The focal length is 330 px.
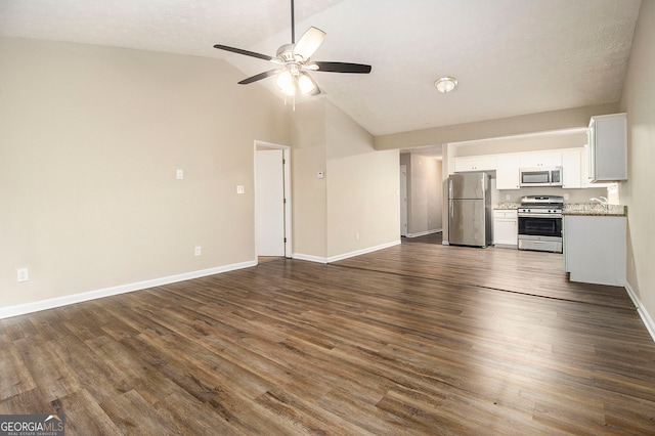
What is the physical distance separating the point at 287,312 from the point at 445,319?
1.50 m

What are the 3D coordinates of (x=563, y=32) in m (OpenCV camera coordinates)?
(2.46, -1.94, 3.45)

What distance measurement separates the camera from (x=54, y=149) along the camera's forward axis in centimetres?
355

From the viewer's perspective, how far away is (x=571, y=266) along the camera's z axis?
4.25 m

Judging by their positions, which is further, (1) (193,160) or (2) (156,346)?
(1) (193,160)

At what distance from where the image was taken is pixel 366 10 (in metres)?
3.60

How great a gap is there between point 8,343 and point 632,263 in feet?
19.3

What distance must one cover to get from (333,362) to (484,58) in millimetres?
3921

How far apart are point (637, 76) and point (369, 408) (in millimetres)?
3949

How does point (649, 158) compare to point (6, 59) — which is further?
point (6, 59)

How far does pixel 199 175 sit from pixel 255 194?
1118 mm

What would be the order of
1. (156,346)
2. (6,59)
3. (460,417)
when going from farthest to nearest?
1. (6,59)
2. (156,346)
3. (460,417)

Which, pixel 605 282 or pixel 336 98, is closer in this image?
pixel 605 282

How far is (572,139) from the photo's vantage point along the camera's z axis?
21.9 ft

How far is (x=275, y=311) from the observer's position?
3297 mm

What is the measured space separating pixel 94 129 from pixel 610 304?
5879 millimetres

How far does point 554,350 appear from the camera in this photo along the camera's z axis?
2373 mm

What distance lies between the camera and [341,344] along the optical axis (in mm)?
2529

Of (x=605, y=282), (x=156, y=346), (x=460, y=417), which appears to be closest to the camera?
(x=460, y=417)

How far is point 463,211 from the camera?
7.45 m

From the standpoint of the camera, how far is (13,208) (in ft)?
10.8

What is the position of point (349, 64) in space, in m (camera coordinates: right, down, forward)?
(0.21, -1.43, 3.09)

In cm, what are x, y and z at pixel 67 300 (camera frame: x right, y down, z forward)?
(-286, 91, 364)
